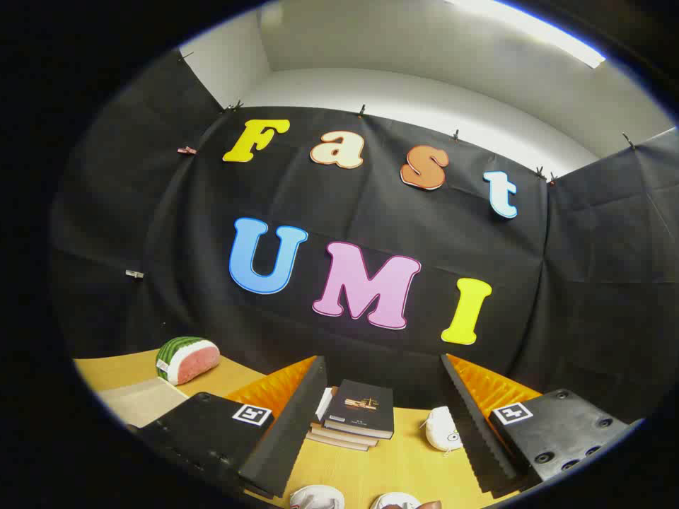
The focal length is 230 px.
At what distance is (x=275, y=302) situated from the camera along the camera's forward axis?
0.844 m

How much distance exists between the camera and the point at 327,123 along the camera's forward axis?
0.984 m

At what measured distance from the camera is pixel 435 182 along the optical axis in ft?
2.919

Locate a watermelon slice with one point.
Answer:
(187,359)

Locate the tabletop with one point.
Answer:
(380, 466)

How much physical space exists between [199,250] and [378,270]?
76.5 cm

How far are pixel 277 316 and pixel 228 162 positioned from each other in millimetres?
853

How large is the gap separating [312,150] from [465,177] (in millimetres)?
707

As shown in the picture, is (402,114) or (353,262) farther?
(402,114)

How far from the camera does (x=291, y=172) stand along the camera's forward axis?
936 millimetres

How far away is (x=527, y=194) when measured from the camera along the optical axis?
2.788ft

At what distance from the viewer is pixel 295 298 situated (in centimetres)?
84.2

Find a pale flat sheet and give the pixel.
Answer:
(140, 399)

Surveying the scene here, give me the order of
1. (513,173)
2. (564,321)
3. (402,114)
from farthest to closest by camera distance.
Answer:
(402,114)
(513,173)
(564,321)

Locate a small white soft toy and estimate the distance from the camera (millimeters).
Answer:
(443,430), 364 millimeters

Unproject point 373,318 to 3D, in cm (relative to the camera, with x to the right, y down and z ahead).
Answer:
(11.9, 26.6, 80.5)

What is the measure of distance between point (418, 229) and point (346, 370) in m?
0.680

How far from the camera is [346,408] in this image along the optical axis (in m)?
0.440

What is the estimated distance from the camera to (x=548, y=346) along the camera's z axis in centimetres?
58.8

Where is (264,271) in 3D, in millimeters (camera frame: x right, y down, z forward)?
(-292, 73, 868)
